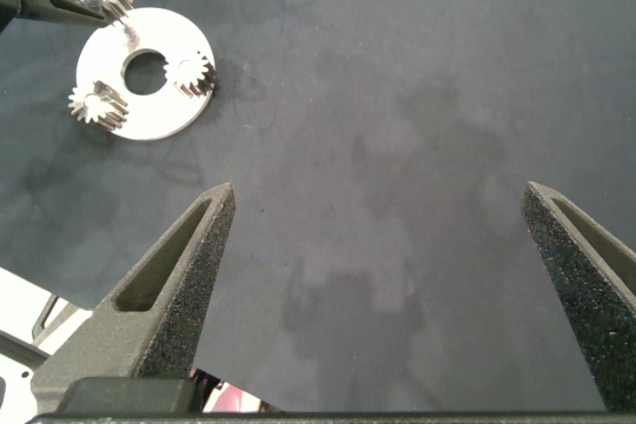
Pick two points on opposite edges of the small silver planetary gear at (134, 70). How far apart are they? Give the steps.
True size ~ 14.0 cm
Edge pixels: (81, 55), (212, 93)
Size in pixels = sqrt((212 - 81)**2 + (93 - 55)**2) = 136 px
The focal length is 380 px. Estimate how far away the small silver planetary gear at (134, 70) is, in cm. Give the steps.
Distance = focal length * true size / size in pixels = 380 * 14.0 / 136 = 39.1 cm
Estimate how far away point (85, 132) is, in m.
0.382
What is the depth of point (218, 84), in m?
0.387
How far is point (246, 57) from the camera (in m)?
0.390
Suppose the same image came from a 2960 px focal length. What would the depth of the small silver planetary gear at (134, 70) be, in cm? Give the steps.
Distance = focal length * true size / size in pixels = 2960 * 14.0 / 136 = 304.7 cm
